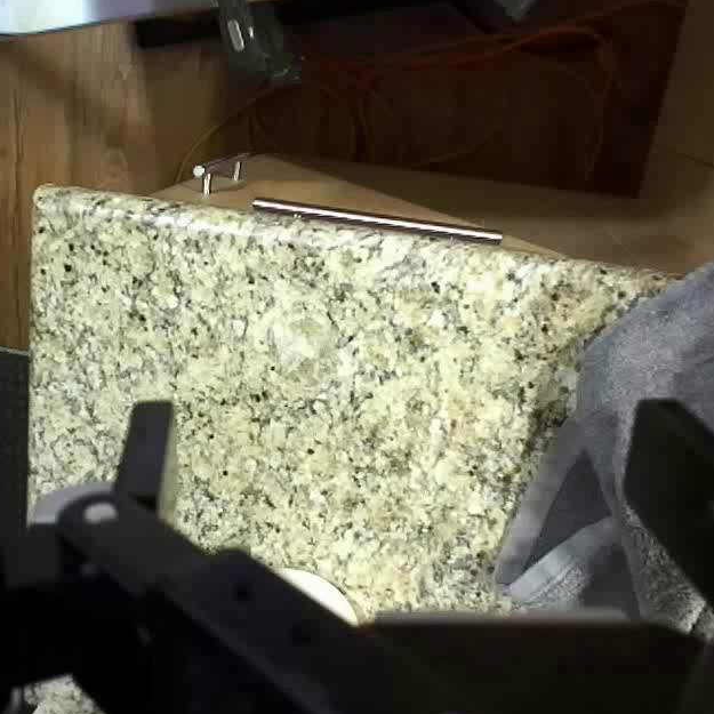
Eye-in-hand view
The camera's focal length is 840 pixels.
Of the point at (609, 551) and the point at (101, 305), the point at (609, 551) is higher.
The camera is 60.4 cm above the countertop.
